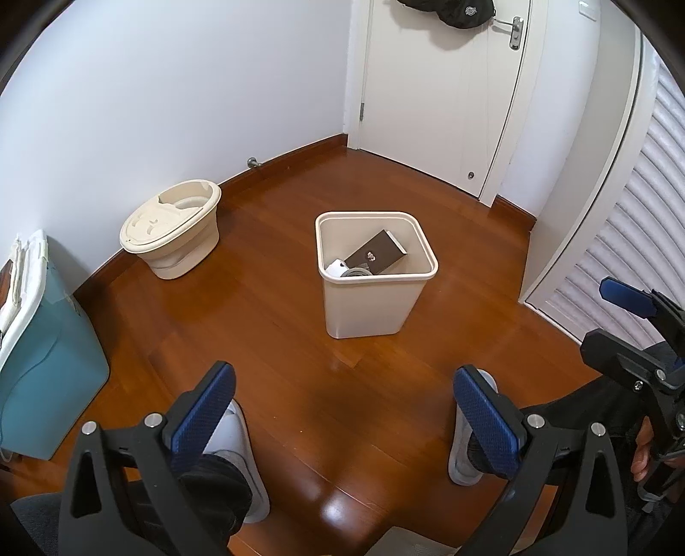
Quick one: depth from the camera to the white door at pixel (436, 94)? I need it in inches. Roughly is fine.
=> 37 in.
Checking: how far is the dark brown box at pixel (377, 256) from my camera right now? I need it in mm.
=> 634 mm.
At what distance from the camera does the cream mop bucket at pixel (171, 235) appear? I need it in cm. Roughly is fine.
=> 60 cm.
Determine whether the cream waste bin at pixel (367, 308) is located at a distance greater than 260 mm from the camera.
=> Yes.
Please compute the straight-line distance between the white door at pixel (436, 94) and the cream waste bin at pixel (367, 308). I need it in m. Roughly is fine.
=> 1.13 m.
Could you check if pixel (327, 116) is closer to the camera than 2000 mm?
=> Yes.
